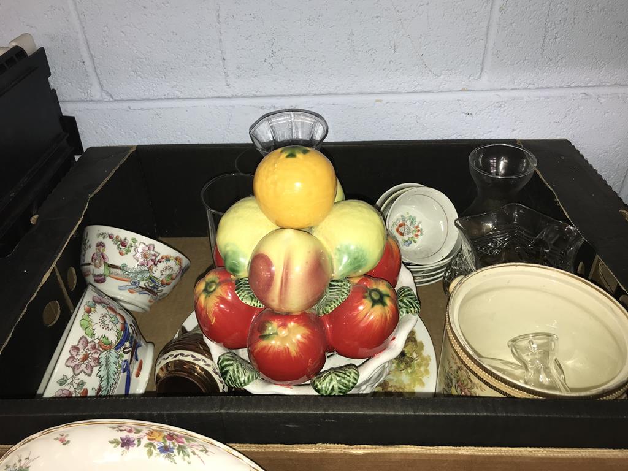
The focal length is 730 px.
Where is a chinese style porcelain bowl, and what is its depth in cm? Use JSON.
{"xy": [99, 351], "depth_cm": 69.2}
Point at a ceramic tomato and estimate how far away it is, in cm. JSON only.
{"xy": [363, 319], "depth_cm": 61.7}
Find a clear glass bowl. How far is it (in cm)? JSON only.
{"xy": [513, 241], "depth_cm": 80.4}
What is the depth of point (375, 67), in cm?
84.8
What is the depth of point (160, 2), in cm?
81.0
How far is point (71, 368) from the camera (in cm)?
66.4
